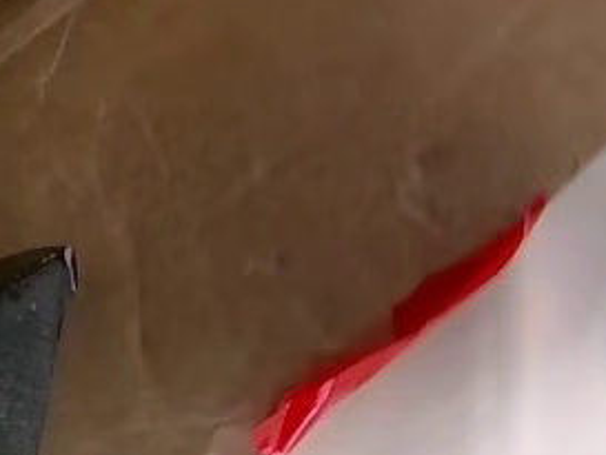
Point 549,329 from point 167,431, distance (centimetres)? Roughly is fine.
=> 5 cm
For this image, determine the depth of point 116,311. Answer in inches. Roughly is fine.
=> 4 in
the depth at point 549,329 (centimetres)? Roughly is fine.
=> 11 cm
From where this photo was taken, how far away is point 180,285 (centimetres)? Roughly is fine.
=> 11 cm
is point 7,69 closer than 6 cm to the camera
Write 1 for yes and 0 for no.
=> 0
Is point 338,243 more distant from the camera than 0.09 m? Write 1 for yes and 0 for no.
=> 1
